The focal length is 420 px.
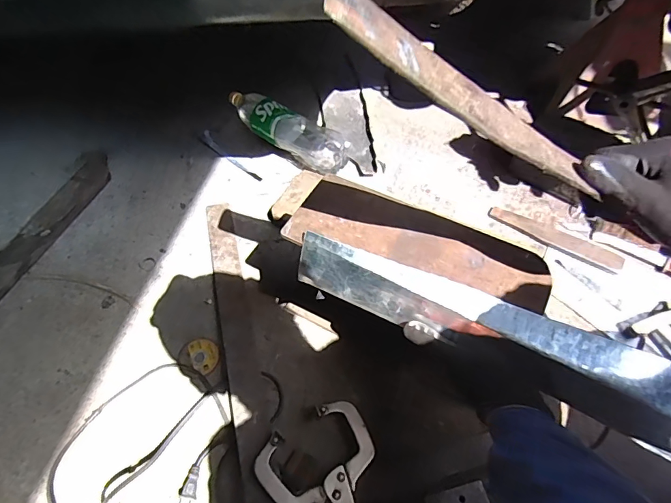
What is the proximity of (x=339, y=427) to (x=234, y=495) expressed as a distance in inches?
6.99

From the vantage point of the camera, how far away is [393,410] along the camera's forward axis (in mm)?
658

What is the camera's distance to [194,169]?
3.160 ft

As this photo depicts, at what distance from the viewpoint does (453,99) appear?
0.977 ft

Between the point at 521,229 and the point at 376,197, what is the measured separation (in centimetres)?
41.9

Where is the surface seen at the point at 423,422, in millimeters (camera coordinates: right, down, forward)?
(136, 262, 649)

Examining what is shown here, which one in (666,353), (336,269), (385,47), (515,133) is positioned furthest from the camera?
(666,353)

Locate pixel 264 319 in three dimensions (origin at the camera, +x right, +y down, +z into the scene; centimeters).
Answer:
(-12.4, 11.9, 74.3)

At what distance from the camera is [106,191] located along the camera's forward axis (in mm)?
929

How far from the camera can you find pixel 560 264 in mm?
807

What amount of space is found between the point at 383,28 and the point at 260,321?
1.821 feet

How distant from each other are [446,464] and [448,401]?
99mm

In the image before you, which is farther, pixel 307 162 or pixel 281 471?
pixel 307 162

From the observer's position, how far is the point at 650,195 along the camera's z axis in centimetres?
33.3

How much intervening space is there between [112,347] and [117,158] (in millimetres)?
486

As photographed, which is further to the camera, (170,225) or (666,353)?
(170,225)

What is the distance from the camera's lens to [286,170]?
3.104 ft

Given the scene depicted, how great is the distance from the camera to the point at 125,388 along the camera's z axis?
27.43 inches

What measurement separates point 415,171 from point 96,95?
0.799 meters

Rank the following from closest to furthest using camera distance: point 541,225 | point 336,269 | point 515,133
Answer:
point 515,133 → point 336,269 → point 541,225

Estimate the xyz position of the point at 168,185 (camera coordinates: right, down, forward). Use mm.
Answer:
(-373, -147, 942)

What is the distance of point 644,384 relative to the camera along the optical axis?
16.83 inches

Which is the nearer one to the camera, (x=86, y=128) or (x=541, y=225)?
(x=541, y=225)
